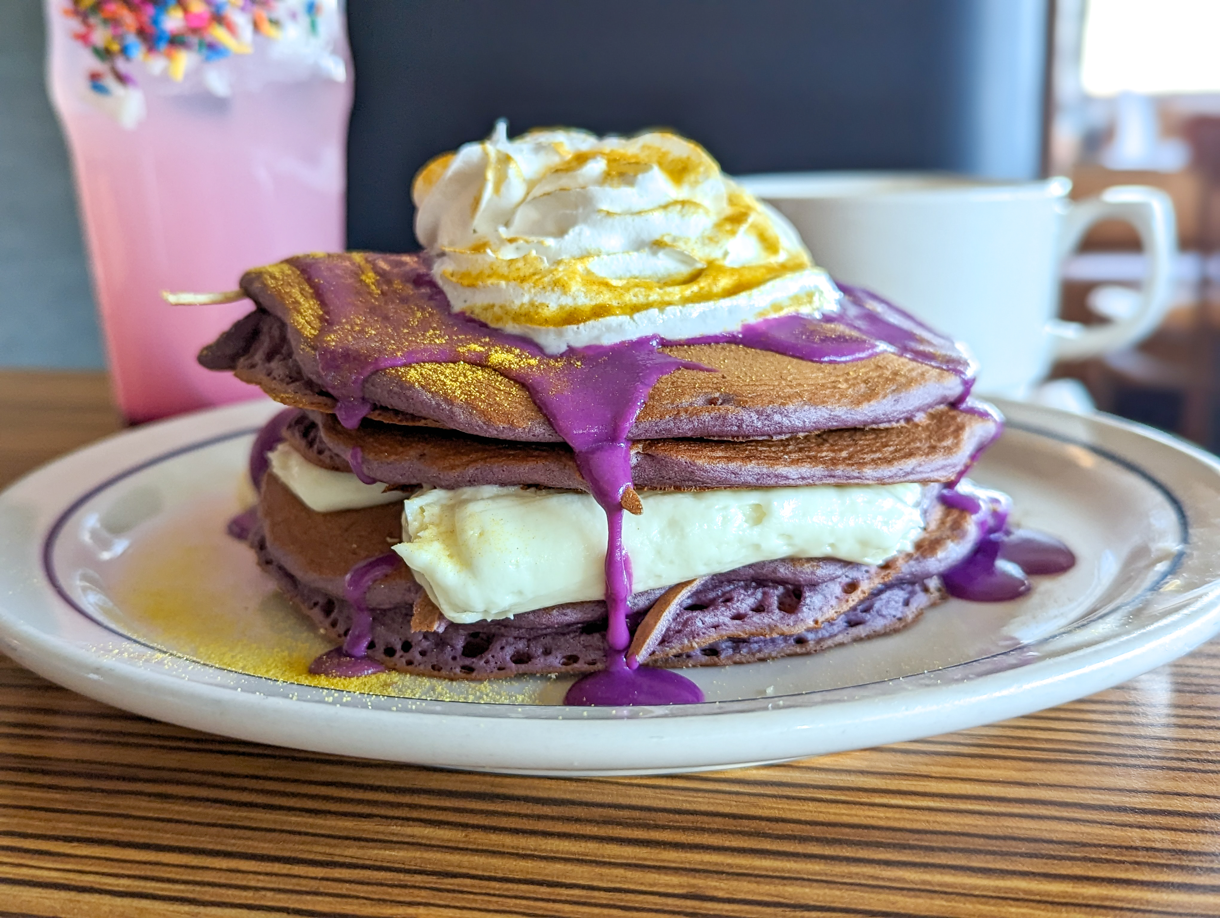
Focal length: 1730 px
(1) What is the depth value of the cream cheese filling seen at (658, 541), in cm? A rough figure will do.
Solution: Roughly 27cm.
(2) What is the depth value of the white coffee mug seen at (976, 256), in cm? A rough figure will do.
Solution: Roughly 43cm.
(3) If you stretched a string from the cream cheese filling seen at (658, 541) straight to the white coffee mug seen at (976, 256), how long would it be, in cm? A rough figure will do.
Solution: It comes to 20cm.
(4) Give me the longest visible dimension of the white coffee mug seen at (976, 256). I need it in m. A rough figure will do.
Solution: I make the white coffee mug seen at (976, 256) about 0.11m.
